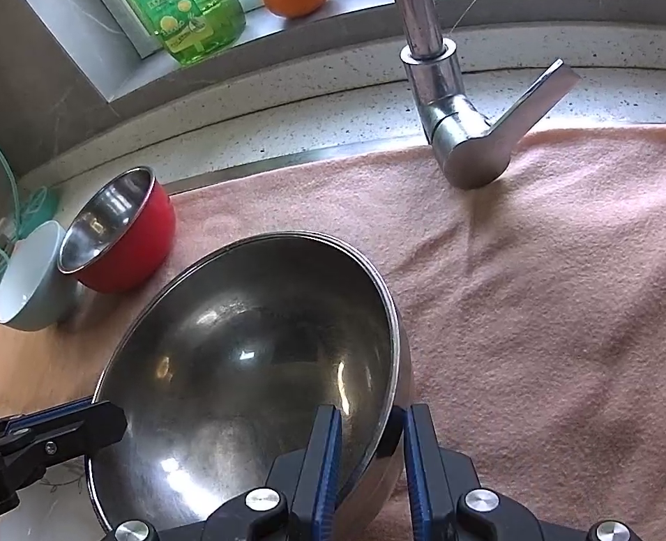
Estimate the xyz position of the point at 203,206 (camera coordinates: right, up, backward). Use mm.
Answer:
(-111, 56, -356)

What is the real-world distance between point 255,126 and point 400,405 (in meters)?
0.415

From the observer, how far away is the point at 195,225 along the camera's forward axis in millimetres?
347

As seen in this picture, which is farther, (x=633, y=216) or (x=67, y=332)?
(x=67, y=332)

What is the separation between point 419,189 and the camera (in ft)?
0.906

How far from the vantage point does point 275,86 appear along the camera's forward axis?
446 mm

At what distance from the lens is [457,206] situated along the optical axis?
25.5 cm

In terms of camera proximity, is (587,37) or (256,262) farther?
(587,37)

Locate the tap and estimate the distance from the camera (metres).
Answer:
(439, 52), 0.239 metres

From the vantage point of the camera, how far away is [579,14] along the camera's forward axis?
0.303m

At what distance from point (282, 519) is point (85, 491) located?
0.227 m

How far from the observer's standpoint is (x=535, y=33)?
1.074 feet

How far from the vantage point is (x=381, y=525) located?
0.175 metres

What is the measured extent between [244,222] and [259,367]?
16.0 cm

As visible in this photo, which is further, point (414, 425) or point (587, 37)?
point (587, 37)

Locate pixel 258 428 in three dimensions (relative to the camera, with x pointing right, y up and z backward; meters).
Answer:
(-0.033, -0.068, -0.177)

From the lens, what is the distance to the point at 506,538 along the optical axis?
0.062 meters
